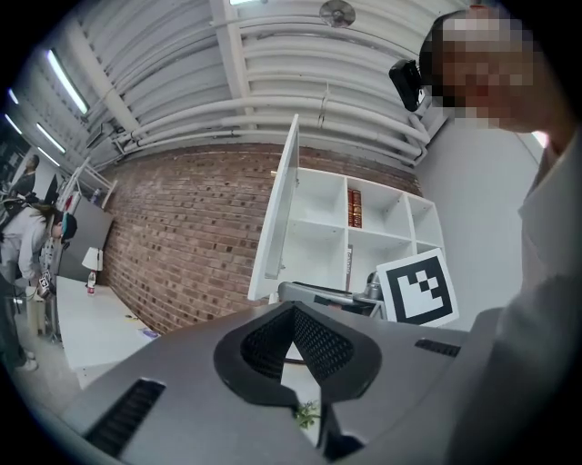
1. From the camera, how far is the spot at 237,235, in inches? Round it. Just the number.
36
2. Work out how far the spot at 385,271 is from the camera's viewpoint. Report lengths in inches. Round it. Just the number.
4
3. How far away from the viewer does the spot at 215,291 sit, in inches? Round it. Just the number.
31
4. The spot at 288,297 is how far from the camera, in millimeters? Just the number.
156
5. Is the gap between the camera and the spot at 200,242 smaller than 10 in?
No
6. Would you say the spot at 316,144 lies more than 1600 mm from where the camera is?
No
